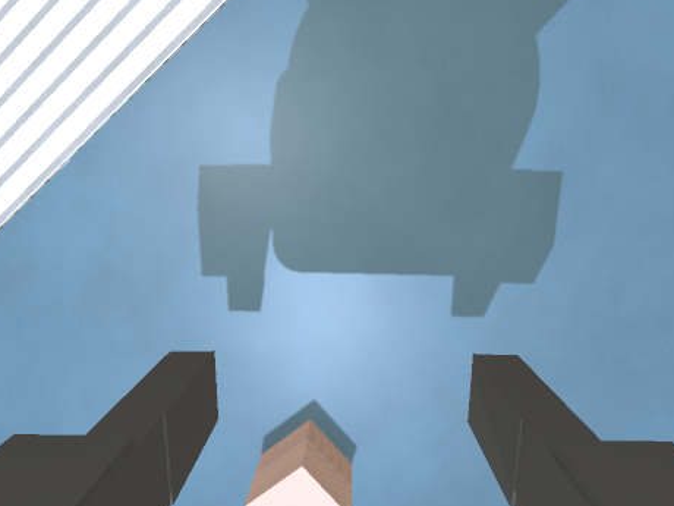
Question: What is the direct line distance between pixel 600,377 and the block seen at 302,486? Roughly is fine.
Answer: A straight line from pixel 600,377 to the block seen at 302,486 would be 121 millimeters long.

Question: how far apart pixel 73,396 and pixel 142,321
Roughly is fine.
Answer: The real-world distance between pixel 73,396 and pixel 142,321 is approximately 46 millimeters.

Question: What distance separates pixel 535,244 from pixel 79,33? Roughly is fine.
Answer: The direct distance between pixel 535,244 and pixel 79,33 works out to 174 millimeters.

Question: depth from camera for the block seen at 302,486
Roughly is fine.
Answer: The depth of the block seen at 302,486 is 137 millimeters.

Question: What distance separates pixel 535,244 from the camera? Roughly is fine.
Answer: The estimated depth of pixel 535,244 from the camera is 144 millimeters.

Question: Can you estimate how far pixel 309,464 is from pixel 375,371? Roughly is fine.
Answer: distance from pixel 375,371 to pixel 309,464 is roughly 41 millimeters

